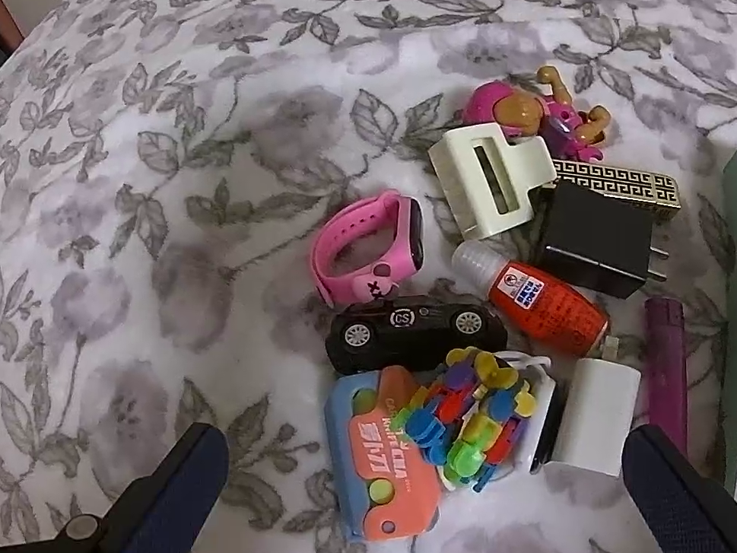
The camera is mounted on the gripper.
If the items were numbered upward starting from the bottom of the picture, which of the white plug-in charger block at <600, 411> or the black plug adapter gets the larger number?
the black plug adapter
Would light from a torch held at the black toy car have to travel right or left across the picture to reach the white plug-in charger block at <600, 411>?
right
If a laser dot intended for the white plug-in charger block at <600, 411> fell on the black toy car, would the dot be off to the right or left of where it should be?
left
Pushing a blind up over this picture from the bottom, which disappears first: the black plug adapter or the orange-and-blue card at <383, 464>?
the orange-and-blue card
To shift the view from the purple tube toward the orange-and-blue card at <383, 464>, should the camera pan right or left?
left
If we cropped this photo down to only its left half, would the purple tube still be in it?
no
